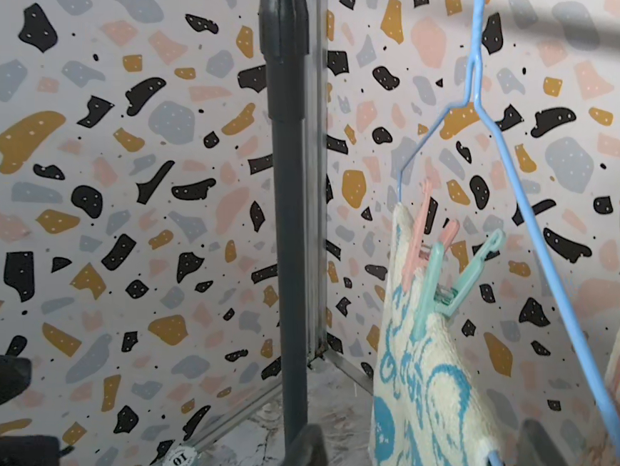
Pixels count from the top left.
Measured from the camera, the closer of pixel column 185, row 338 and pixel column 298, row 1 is pixel column 298, row 1.
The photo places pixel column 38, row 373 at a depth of 0.696 m.
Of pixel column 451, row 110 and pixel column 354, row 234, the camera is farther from pixel column 354, row 234.
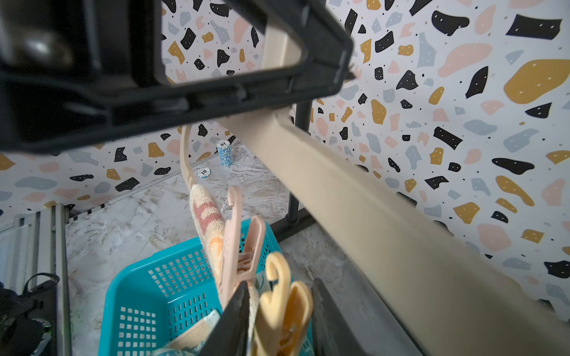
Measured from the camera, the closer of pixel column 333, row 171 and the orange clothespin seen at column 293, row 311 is pixel column 333, row 171.
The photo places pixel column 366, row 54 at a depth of 0.487 m.
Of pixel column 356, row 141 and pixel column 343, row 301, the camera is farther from pixel column 356, row 141.
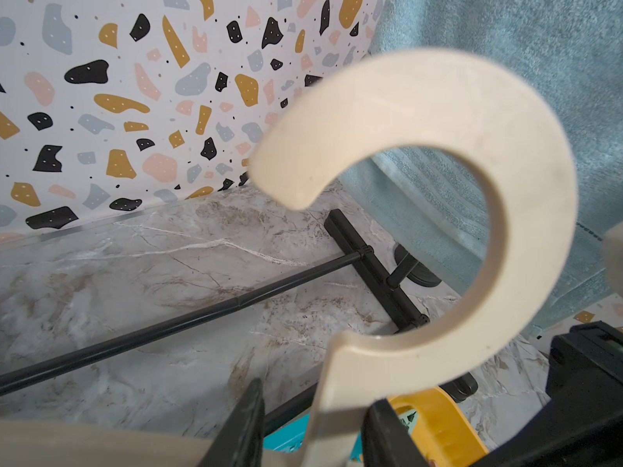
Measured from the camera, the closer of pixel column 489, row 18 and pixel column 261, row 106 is pixel column 489, row 18.
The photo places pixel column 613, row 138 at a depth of 0.175 m.
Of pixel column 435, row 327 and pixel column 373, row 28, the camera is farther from pixel column 373, row 28.
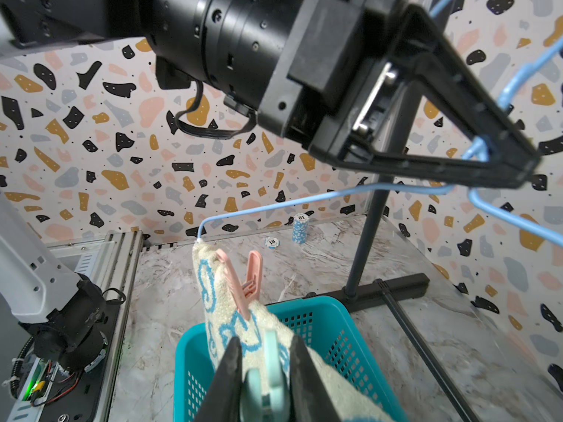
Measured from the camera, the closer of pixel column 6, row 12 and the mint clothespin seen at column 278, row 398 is the mint clothespin seen at column 278, row 398.
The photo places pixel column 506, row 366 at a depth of 0.479 m.
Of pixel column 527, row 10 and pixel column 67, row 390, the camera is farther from pixel column 527, row 10.
